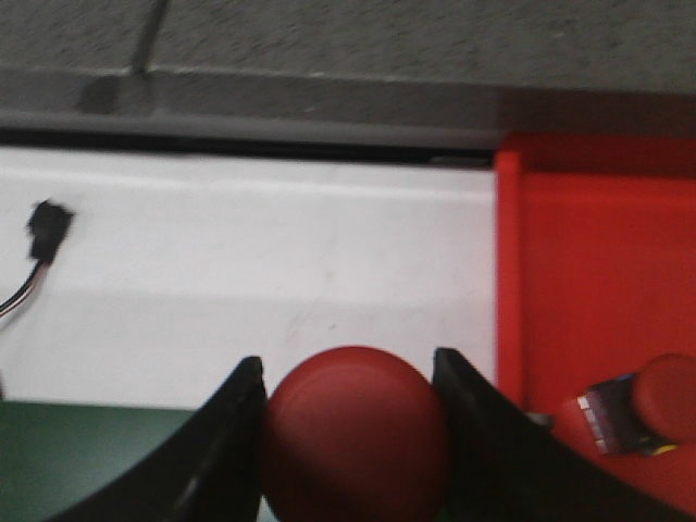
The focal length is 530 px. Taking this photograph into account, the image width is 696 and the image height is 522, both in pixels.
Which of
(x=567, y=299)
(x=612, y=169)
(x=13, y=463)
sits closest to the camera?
(x=13, y=463)

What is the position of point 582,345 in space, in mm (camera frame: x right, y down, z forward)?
(137, 57, 319)

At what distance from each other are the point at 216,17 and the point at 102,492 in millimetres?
299

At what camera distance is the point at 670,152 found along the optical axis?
330mm

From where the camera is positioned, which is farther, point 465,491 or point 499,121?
point 499,121

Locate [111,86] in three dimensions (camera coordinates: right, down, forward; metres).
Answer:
(-0.139, -0.094, 0.310)

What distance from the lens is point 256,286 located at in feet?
1.14

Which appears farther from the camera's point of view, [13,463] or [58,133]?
[58,133]

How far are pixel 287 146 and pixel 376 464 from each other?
1.044 feet

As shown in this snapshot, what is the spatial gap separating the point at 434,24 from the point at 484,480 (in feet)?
0.92

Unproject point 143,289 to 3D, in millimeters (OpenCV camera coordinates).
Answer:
(-137, 26, 351)

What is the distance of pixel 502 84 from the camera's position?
11.28 inches

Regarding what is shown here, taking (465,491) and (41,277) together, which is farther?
(41,277)

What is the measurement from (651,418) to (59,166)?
15.74 inches

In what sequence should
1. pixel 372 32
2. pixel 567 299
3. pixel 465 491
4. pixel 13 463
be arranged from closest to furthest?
pixel 465 491
pixel 13 463
pixel 372 32
pixel 567 299

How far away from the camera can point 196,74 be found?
0.983 ft

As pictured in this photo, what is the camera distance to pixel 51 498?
0.24 metres

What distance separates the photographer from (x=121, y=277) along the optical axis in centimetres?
35.5

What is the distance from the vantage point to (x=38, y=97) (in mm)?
327

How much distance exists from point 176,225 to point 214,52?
12.2 centimetres

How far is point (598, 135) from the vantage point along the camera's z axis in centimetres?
32.2

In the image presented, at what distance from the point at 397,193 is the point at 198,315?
15.6 centimetres

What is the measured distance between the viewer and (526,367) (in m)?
0.32
